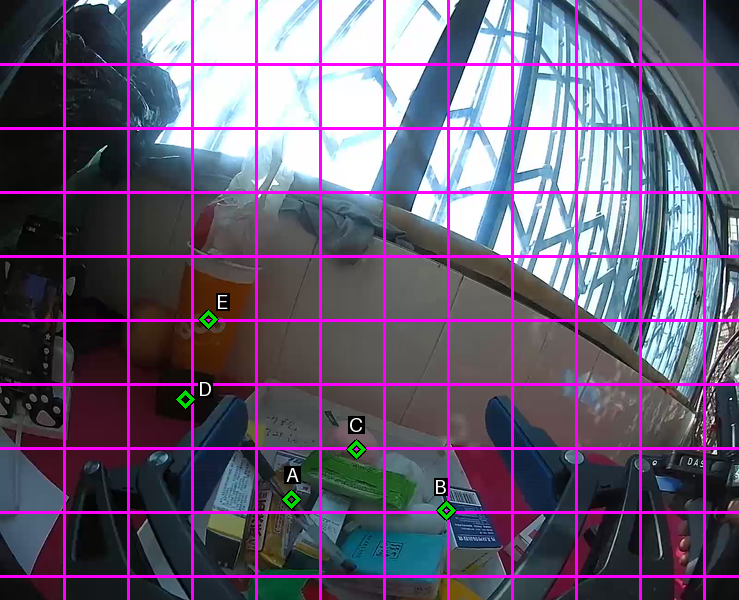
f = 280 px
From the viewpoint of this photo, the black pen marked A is 15.3 cm away.
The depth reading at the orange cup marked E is 25.2 cm.
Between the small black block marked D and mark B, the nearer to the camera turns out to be mark B.
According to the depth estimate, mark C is 23.6 cm from the camera.
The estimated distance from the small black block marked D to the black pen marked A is 15.5 cm.
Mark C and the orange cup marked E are 18.9 cm apart.
